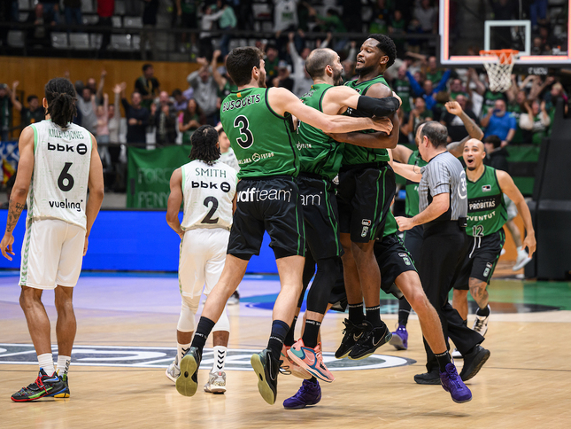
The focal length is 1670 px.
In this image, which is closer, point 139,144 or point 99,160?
point 99,160

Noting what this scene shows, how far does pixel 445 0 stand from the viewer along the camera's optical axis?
30559mm

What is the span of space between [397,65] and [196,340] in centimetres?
3049

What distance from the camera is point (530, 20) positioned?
29.7m

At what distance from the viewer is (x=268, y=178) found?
1207 cm

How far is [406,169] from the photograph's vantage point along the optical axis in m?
17.1

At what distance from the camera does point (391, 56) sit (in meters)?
13.0

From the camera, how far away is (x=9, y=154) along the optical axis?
36447mm

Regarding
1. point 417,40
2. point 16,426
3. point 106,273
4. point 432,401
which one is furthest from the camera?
point 417,40

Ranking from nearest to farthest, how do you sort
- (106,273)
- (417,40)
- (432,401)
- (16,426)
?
1. (16,426)
2. (432,401)
3. (106,273)
4. (417,40)

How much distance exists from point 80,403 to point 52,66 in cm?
3322

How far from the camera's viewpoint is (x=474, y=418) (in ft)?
38.8

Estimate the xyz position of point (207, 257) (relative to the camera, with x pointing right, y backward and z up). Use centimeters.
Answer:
(-68, -1457, -37)

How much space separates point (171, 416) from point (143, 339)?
724cm

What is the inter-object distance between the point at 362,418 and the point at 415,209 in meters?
8.16

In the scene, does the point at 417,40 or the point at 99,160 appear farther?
the point at 417,40

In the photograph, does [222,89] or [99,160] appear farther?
[222,89]

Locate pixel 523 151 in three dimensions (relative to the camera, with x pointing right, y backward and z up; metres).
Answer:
(4.74, -33.31, 1.26)

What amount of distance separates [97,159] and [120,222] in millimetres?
21019

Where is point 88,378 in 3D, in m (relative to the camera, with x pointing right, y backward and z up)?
(-1.72, -14.61, -1.43)

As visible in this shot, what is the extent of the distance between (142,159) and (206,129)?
63.7ft

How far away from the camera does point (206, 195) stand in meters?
14.8

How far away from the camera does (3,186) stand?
1426 inches
